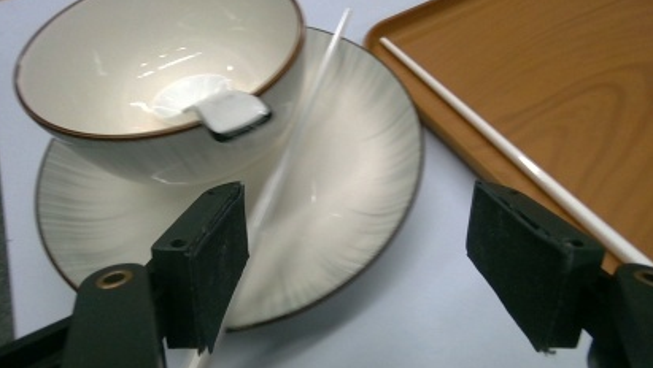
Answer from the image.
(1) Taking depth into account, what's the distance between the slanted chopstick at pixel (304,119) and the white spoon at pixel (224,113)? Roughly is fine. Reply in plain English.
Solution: Going straight from the slanted chopstick at pixel (304,119) to the white spoon at pixel (224,113) covers 11 centimeters.
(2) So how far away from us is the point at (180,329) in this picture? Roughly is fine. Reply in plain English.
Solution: The distance from the camera to the point at (180,329) is 7 centimeters.
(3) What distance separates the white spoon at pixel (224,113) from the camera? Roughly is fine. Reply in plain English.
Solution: From the lens, the white spoon at pixel (224,113) is about 9 centimeters away.
